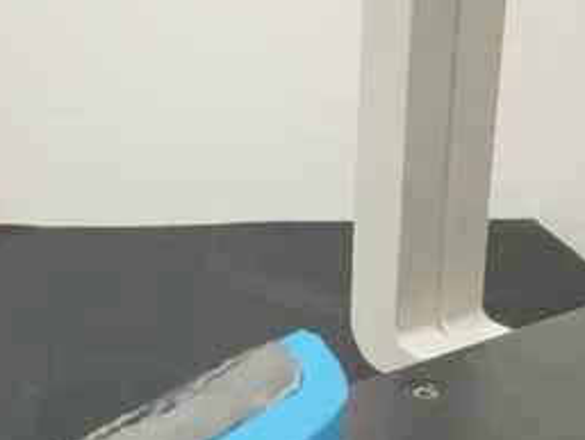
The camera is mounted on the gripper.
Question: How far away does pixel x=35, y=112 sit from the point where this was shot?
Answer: 37.8 inches

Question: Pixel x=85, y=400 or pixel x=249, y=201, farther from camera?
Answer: Pixel x=249, y=201

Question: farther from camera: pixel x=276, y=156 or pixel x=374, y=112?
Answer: Pixel x=276, y=156

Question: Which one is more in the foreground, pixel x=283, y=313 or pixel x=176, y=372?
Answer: Pixel x=176, y=372

